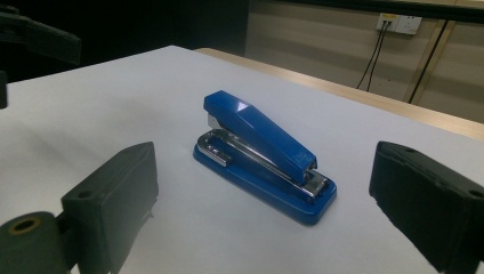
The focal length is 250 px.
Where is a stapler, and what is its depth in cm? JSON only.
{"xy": [263, 151], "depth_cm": 19.9}
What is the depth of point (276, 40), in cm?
151.6
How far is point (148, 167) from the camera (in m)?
0.09
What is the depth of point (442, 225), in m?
0.06
